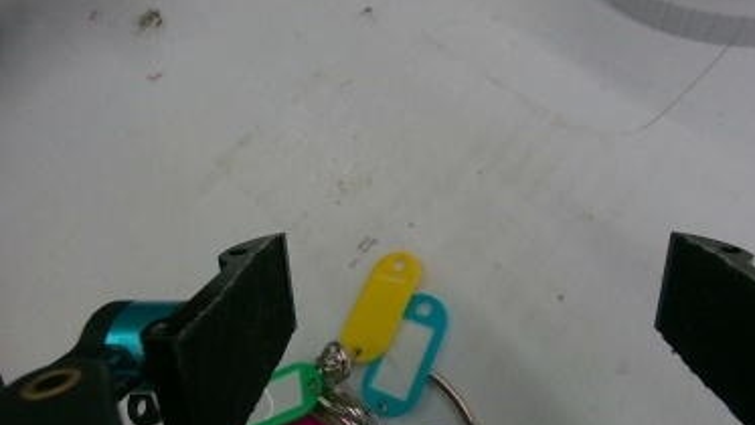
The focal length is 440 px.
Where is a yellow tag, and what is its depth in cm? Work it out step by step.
Location: (367, 334)
Opposite edges: (356, 358), (405, 254)
Span in pixels = sqrt((405 - 356)^2 + (358 - 254)^2) = 115 px
Real span: about 4.6 cm
Depth = focal length * real span / span in pixels = 440 * 4.6 / 115 = 17.6 cm
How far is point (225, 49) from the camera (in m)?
0.263
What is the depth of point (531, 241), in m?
0.178
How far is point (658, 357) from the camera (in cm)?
15.3
